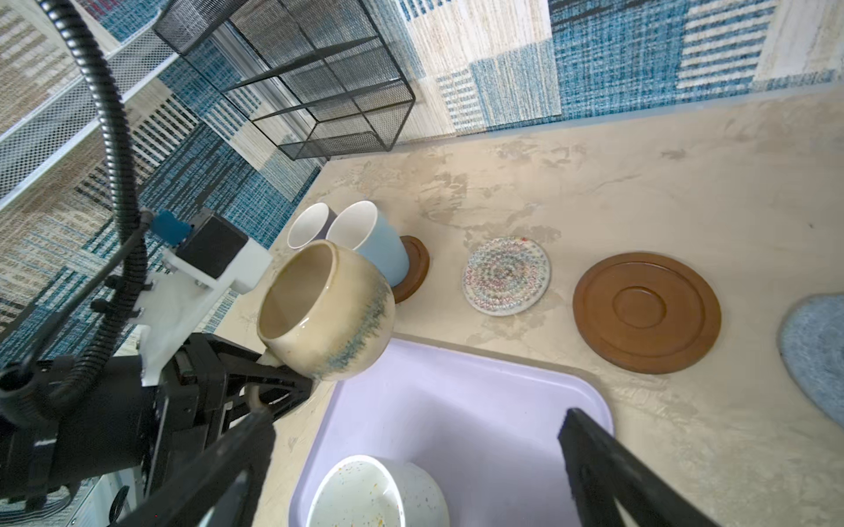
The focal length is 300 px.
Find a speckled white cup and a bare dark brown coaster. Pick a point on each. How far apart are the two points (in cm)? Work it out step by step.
Speckled white cup: pixel (373, 491), depth ~ 28.7 cm
Bare dark brown coaster: pixel (646, 304), depth ~ 27.5 cm
Gap across the image ~ 30.6 cm
Depth gap = 28.7 - 27.5 = 1.2 cm
Straight-line distance = sqrt(gap across the image**2 + depth gap**2) = sqrt(30.6**2 + 1.2**2) = 30.6 cm
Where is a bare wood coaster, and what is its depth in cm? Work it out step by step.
Position in the image: (417, 253)
Edges: (407, 297), (417, 238)
Apparent size = sqrt((417 - 407)**2 + (297 - 238)**2) = 60 px
Actual size ~ 9.0 cm
Depth = focal length * actual size / apparent size = 300 * 9.0 / 60 = 45.0 cm
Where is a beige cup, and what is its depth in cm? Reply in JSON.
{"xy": [326, 315], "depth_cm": 20.4}
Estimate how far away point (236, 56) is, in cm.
67.2
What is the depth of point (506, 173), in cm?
45.9
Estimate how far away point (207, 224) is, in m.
0.171
